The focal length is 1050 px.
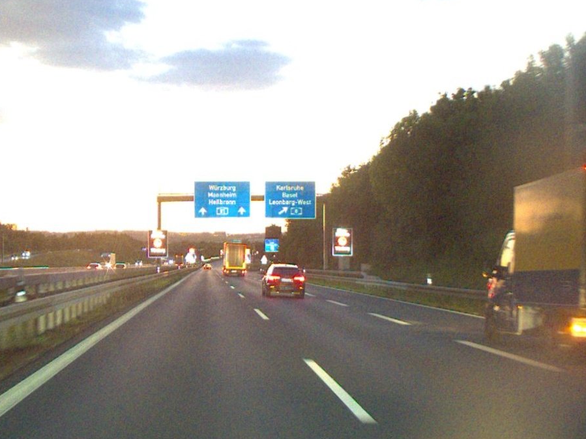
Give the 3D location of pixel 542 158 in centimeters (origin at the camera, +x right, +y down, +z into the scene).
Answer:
(1095, -253, 4712)

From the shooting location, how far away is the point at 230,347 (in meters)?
18.2

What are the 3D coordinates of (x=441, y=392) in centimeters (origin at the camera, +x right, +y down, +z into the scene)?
(173, 193, 1236)

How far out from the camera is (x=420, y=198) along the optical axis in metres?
70.5

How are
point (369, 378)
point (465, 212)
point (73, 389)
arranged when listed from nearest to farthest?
1. point (73, 389)
2. point (369, 378)
3. point (465, 212)

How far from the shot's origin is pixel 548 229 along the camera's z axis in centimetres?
1840

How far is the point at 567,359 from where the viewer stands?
1751 centimetres

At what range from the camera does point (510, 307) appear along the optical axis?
20.5 m

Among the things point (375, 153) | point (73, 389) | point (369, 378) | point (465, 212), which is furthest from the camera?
point (375, 153)

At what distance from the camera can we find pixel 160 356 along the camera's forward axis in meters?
16.3

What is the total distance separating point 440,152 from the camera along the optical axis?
72.5 metres

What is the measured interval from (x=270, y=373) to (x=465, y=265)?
49.0 meters

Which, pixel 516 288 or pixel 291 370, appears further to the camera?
pixel 516 288

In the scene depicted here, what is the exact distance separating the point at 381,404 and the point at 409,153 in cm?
6352

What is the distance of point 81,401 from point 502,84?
6722cm

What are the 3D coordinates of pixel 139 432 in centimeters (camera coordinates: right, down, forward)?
(-136, 179, 917)

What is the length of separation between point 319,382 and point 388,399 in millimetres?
1583

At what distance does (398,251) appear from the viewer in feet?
263

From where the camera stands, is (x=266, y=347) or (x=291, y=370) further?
(x=266, y=347)

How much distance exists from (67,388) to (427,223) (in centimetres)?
6256

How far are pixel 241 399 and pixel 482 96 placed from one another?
223 ft

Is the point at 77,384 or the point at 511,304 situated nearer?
the point at 77,384

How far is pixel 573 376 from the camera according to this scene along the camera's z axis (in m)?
14.8
